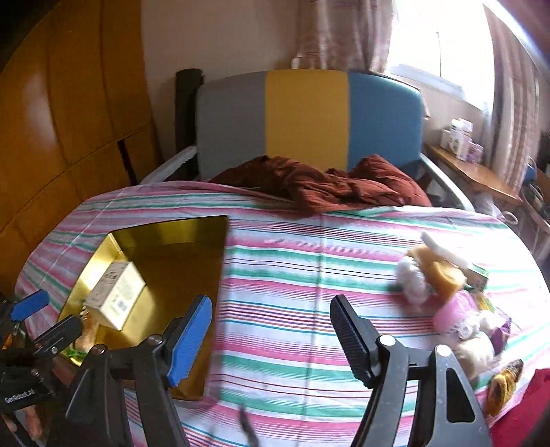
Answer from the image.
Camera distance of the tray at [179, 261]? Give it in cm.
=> 34.7 cm
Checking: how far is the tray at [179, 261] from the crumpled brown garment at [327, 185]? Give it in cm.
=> 32.2 cm
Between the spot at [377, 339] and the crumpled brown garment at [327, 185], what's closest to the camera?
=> the spot at [377, 339]
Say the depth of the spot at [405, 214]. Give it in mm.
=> 408 mm
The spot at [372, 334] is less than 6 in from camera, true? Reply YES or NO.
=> YES
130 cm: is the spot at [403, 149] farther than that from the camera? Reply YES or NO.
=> NO
